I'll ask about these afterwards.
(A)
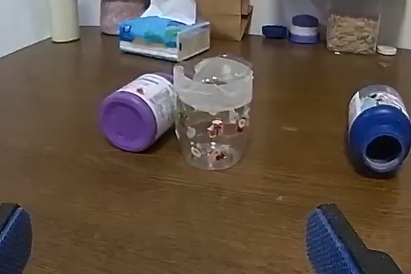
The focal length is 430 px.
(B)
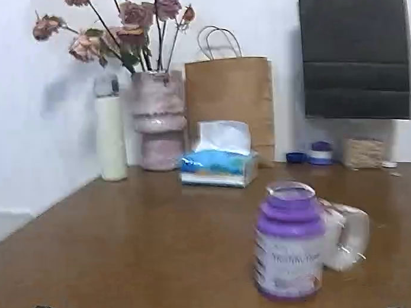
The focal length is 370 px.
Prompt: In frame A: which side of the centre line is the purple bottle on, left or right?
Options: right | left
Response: left

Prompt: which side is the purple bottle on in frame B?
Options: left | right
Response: right

